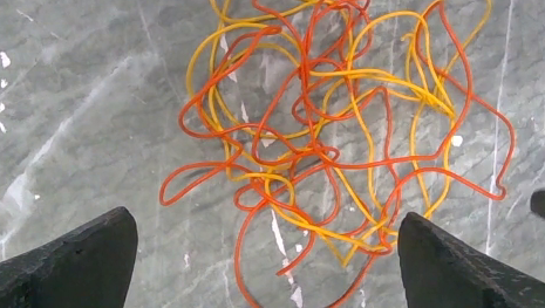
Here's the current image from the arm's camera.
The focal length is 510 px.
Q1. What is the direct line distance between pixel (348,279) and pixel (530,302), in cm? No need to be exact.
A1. approx 20 cm

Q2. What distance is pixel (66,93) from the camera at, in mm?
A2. The depth is 239 mm.

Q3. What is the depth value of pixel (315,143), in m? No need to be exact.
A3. The depth is 0.27 m.

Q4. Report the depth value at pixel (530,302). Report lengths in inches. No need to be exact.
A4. Close to 3 in.

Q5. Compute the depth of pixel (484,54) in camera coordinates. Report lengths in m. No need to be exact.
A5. That's 0.30 m.

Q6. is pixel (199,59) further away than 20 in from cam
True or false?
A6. false

